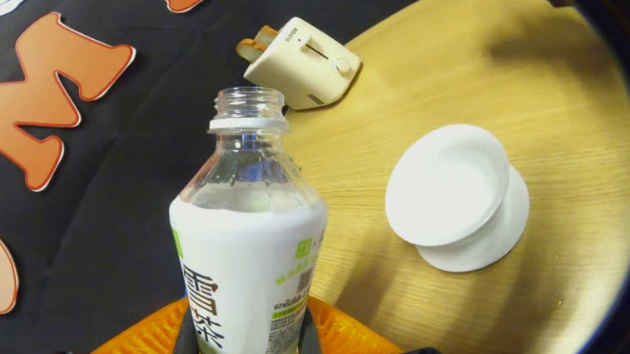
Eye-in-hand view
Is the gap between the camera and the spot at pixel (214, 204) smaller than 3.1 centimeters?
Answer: No.
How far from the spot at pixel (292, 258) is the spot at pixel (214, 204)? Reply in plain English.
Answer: I'd say 3.1 centimeters.
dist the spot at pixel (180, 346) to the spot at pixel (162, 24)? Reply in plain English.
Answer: Best guess: 62.3 centimeters.
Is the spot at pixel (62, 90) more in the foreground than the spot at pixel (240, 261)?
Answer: No.
